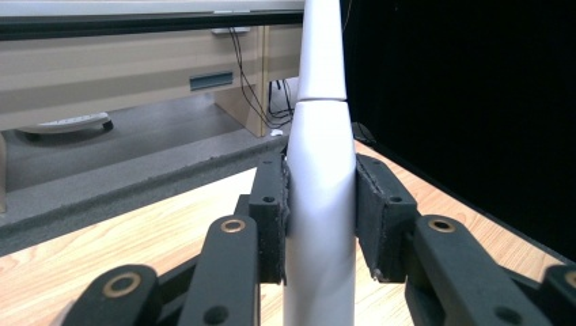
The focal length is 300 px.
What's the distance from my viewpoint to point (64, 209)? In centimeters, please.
120.9 cm
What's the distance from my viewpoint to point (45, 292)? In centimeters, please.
27.3 cm
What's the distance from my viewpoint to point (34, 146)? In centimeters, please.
154.7 cm
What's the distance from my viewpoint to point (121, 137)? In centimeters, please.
167.4 cm
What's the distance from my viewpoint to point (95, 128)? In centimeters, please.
173.8 cm
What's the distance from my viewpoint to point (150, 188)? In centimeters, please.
135.5 cm
